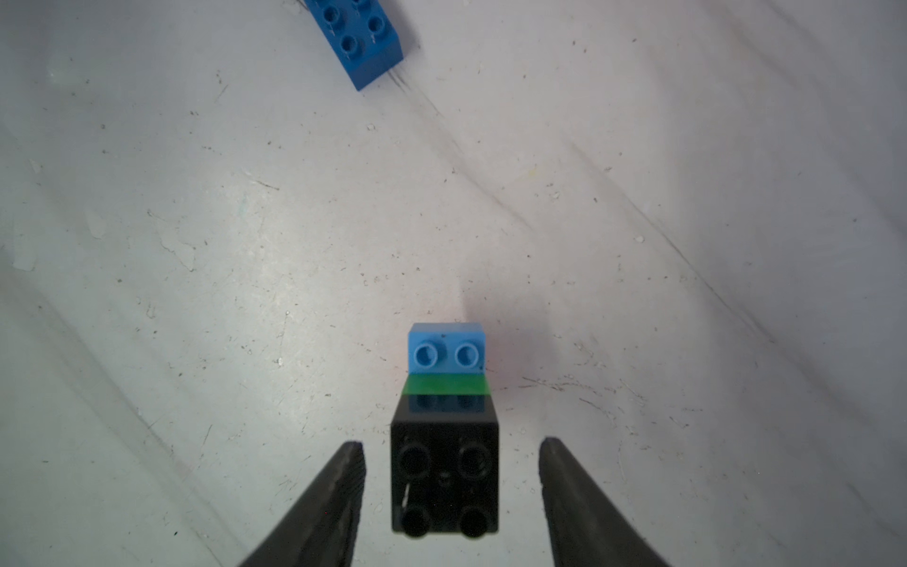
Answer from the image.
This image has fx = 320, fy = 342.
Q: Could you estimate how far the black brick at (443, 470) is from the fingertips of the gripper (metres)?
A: 0.003 m
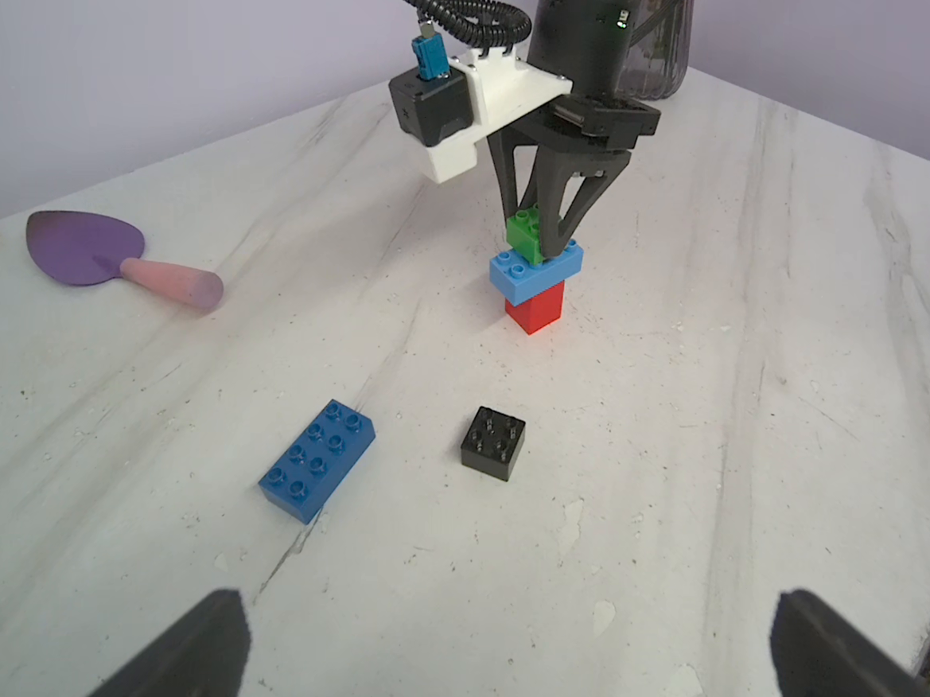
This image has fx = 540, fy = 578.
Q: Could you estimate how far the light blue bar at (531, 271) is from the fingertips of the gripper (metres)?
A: 0.299 m
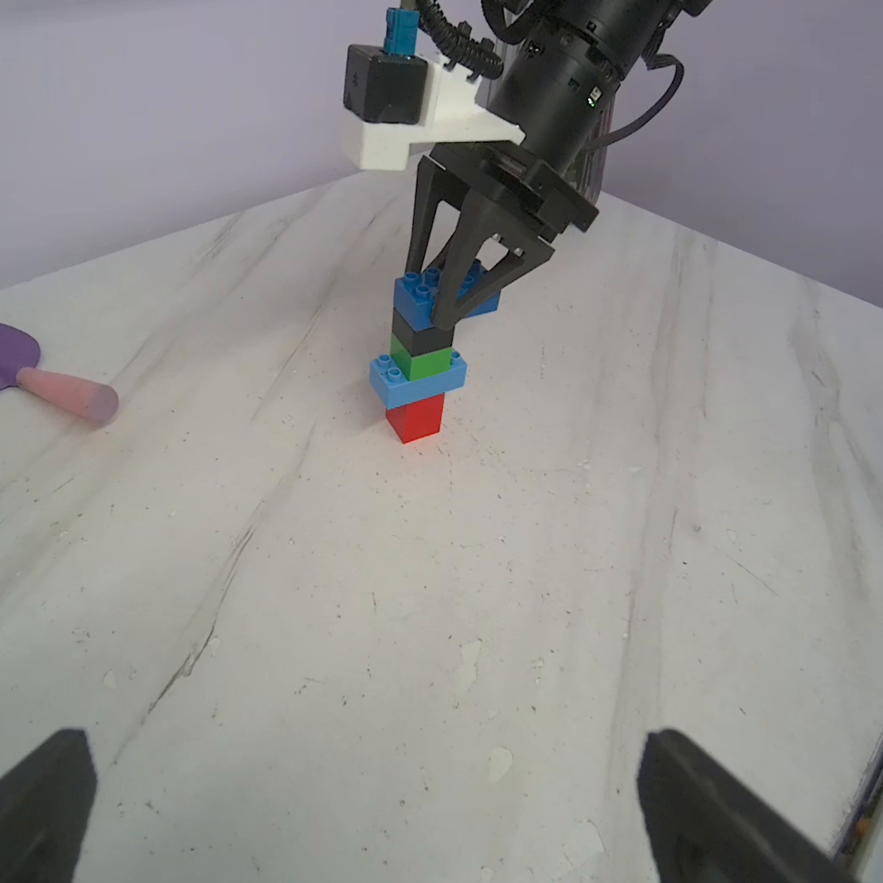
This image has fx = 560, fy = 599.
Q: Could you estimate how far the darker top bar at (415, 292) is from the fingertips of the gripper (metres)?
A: 0.302 m
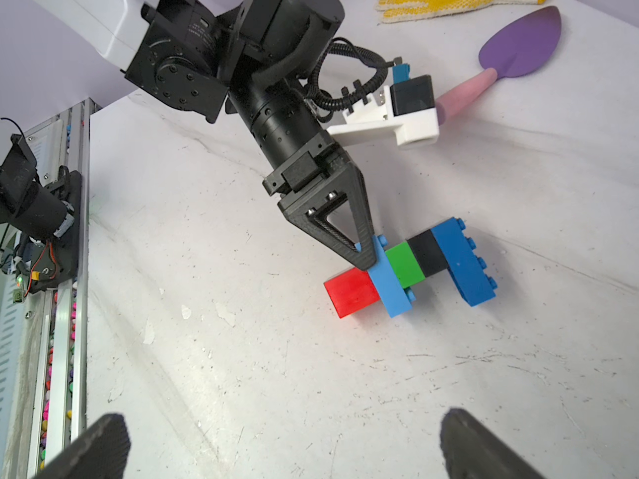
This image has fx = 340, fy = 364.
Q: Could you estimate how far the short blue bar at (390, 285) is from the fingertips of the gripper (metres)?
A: 0.201 m
